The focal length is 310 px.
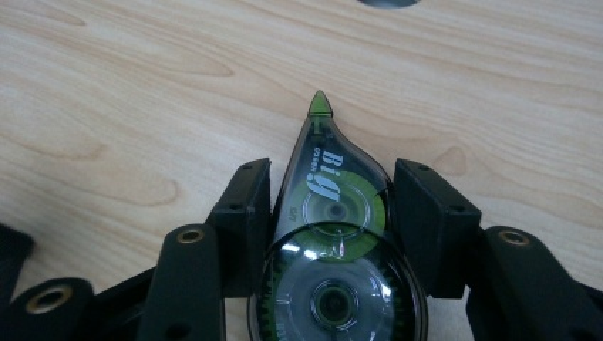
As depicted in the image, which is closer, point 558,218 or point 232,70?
point 558,218

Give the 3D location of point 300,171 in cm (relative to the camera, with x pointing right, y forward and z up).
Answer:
(0.0, 8.8, 0.0)

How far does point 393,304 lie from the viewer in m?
0.072

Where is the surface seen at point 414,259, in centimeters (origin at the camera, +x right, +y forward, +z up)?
(3.0, 8.0, -2.3)

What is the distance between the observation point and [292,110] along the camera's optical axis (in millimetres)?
137

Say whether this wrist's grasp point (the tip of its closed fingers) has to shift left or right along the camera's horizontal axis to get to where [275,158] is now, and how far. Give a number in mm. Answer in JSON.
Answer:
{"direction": "left", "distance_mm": 19}

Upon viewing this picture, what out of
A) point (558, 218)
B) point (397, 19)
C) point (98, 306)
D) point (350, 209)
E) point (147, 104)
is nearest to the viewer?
point (98, 306)

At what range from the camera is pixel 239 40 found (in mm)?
161

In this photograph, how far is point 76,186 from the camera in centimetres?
12.1

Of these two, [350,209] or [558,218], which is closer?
[350,209]

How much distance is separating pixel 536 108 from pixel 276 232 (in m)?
0.128

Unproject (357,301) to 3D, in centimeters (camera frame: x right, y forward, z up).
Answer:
(1.3, 7.0, -3.0)

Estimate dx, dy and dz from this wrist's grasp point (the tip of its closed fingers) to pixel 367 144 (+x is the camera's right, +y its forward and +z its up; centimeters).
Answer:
(1.8, 1.4, 1.7)

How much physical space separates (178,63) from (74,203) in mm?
80

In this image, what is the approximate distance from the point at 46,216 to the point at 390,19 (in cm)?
18.2

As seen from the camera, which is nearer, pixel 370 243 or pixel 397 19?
pixel 370 243

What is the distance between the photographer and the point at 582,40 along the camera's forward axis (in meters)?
0.153

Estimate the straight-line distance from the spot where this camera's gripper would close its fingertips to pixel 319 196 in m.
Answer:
0.030

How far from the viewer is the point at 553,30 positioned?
6.19 inches

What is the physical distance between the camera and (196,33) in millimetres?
166

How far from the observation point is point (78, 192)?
0.393 ft

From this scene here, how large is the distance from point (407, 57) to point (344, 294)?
0.123 meters

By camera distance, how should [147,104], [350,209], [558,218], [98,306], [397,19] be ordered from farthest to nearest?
[397,19] → [147,104] → [558,218] → [350,209] → [98,306]

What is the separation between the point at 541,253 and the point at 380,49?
0.122 meters

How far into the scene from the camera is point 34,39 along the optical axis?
6.60 inches

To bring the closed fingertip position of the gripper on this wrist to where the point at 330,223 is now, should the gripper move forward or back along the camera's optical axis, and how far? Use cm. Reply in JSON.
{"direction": "back", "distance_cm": 3.4}
